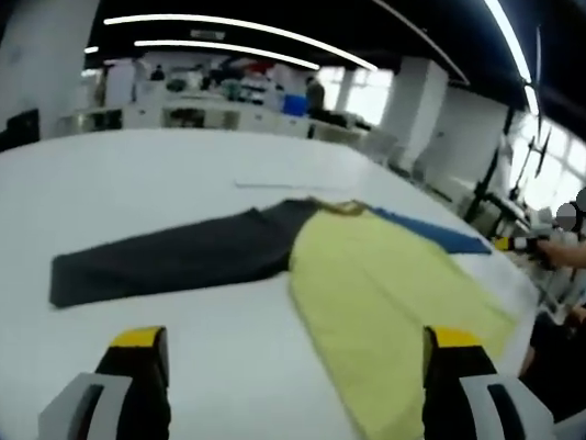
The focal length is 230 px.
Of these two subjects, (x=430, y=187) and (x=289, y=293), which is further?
(x=430, y=187)

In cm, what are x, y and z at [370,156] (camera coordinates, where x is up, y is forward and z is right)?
(74.6, 254.1, 89.5)

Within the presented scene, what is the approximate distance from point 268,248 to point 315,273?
0.070m

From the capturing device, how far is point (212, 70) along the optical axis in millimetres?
4722

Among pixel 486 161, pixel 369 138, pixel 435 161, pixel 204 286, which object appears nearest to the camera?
pixel 204 286

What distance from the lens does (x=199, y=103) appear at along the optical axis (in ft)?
6.679

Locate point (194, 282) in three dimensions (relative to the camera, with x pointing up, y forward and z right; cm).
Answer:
(-6.5, 22.4, -10.4)

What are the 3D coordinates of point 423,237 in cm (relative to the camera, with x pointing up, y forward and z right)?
(-3.5, 44.7, 28.1)

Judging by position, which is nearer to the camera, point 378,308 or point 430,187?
point 378,308

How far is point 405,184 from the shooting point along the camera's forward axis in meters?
0.838

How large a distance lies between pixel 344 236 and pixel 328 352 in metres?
0.214

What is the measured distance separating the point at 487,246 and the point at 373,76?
5.473m

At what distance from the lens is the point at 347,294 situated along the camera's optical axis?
0.858 ft

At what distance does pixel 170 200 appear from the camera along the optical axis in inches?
14.01

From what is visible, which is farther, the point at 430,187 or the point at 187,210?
the point at 430,187

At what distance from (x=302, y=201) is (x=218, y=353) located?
320 millimetres

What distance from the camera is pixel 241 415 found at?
4.83 inches

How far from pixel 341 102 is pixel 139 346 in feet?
20.759

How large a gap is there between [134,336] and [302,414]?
137mm

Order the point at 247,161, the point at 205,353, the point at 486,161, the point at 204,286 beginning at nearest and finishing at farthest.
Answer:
the point at 205,353 < the point at 204,286 < the point at 247,161 < the point at 486,161

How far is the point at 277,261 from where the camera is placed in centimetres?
27.9

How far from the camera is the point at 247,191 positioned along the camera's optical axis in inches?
17.64

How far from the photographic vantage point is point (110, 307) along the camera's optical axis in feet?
0.533
